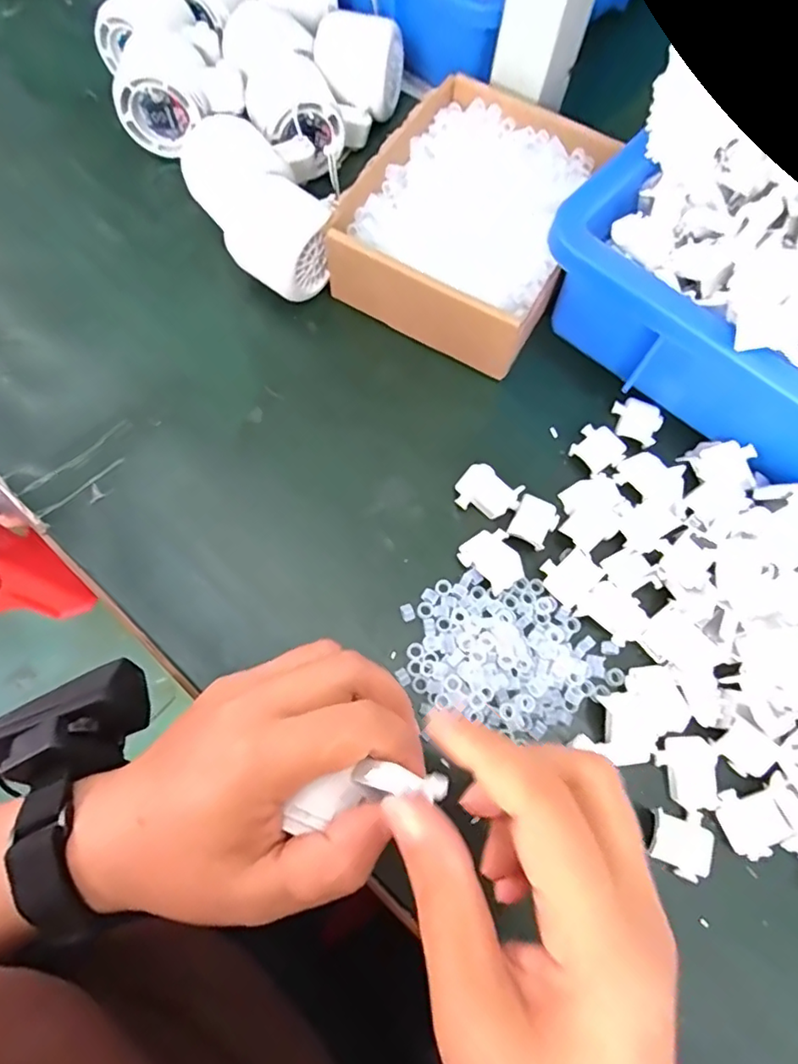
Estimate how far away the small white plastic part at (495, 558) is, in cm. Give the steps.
Opposite edges: (473, 536), (509, 588)
Real span ≈ 3.5 cm
Span in pixels = √((509 − 473)² + (588 − 536)²) = 63 px
Focal length ≈ 560 px
Distance from the camera = focal length × real span / span in pixels = 560 × 3.5 / 63 = 31.1 cm
